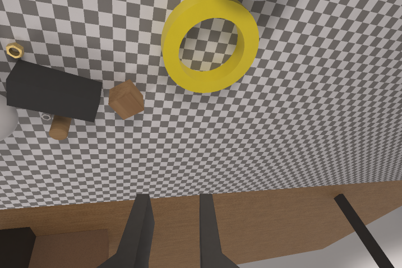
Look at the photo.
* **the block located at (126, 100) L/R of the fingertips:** left
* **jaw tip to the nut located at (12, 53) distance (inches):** 10
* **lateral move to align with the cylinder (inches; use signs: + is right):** -6
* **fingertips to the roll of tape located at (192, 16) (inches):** 7
